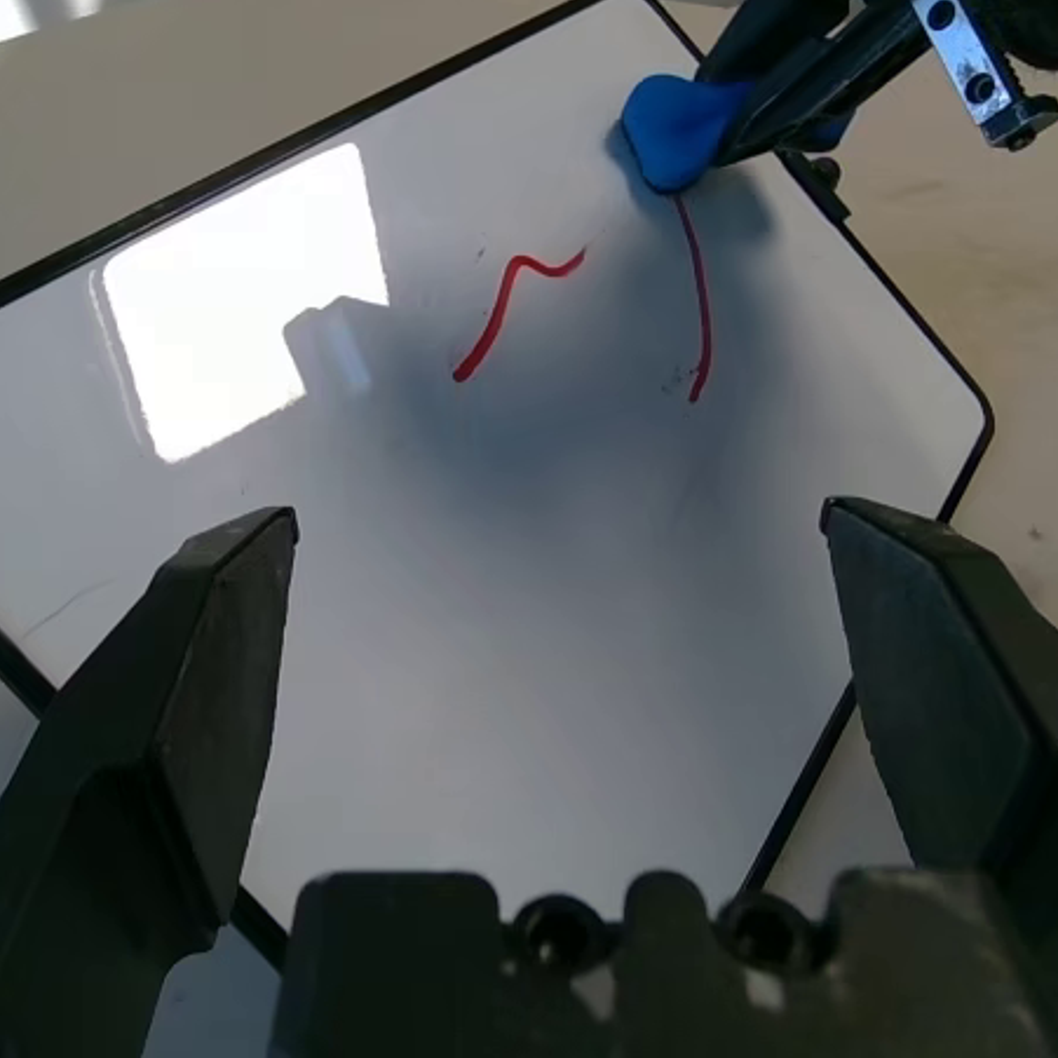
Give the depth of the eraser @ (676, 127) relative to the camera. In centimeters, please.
29.0 centimeters.
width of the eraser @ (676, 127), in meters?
0.033 meters.
